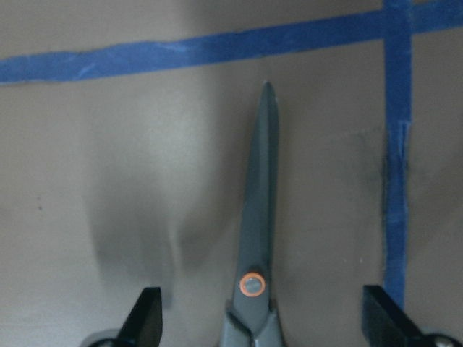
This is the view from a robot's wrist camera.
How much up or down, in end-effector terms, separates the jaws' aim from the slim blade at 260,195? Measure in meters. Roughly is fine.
0.05 m up
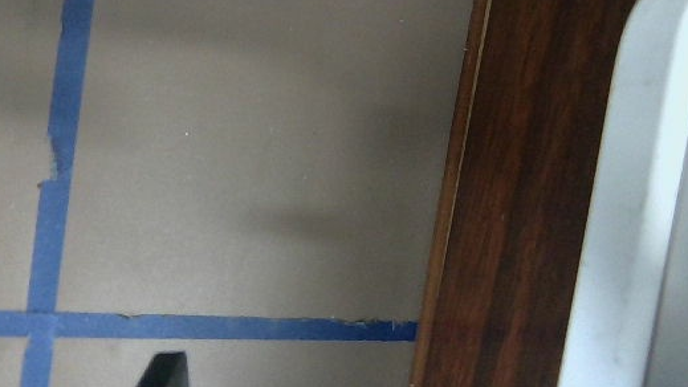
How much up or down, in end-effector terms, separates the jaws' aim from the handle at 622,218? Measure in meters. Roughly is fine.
0.05 m up
